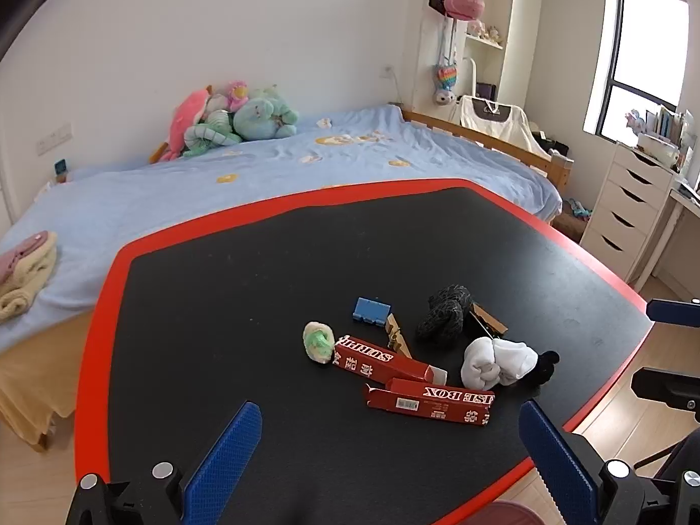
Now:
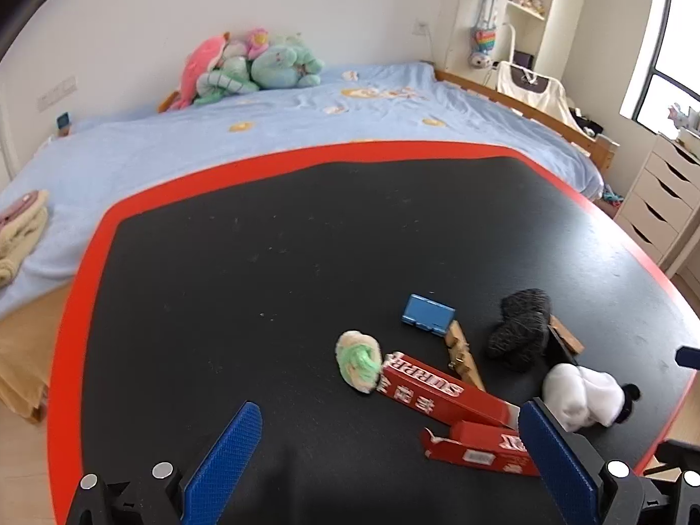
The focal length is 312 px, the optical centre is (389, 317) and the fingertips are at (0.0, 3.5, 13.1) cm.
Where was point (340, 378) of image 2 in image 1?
[305, 355]
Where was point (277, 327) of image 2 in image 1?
[259, 331]
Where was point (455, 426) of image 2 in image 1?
[388, 383]
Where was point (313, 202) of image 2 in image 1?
[289, 240]
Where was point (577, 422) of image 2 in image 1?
[490, 377]
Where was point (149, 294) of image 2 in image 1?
[163, 312]
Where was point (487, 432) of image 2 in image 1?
[413, 385]
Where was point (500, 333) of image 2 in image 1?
[425, 319]
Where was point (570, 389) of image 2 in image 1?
[479, 350]
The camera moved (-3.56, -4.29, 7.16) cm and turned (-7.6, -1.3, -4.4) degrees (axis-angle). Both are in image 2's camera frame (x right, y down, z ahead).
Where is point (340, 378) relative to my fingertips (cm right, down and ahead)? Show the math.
Same point in image 1: (305, 355)
Lens distortion: small
Without the rotation = (305, 355) rotated by (7.6, 1.3, 4.4) degrees = (312, 307)
Parallax in y = 307 - 378 = -71 px
Pixels from centre = 307 - 317 = -10 px
Depth = (focal length * move down - pixels from centre * move ahead) / parallax = (312 * (-4.29) - (-10) * 7.16) / (-71) = (-1338.48 - (-71.6)) / (-71) = -1266.88 / (-71) = 17.8 cm
Right of the camera = (x - centre x) * depth / focal length = (340 - 389) * 17.8 / 312 = -2.8 cm
Down from the camera = (y - centre y) * depth / focal length = (378 - 317) * 17.8 / 312 = 3.5 cm
Offset = (right, down, depth) - fingertips = (-2.8, 3.5, 17.8) - (0.0, 3.5, 13.1) = (-2.8, 0.0, 4.7) cm
Would the fingertips close on that exact spot? no
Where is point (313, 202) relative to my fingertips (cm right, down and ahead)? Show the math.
Same point in image 1: (289, 240)
Lens distortion: too large to triangulate
Estimated depth ~ 30.3 cm
Right of the camera ~ -7.9 cm
Down from the camera ~ -12.1 cm
Offset = (right, down, depth) - fingertips = (-7.9, -12.1, 30.3) - (0.0, 3.5, 13.1) = (-7.9, -15.6, 17.2) cm
Would the fingertips close on that exact spot? no
